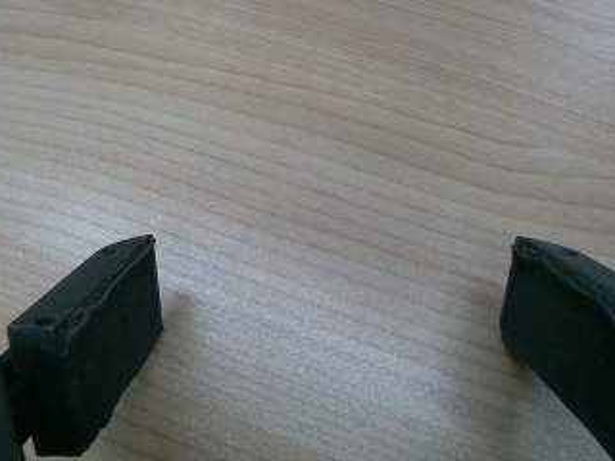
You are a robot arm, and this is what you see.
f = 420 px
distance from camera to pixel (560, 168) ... 0.127 m
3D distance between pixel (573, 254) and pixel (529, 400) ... 0.040 m
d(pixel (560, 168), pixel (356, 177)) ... 0.062 m
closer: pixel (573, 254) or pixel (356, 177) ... Pixel (573, 254)
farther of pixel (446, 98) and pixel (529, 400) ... Pixel (446, 98)
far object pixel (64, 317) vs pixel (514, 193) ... Pixel (514, 193)
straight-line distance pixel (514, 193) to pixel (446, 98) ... 0.039 m
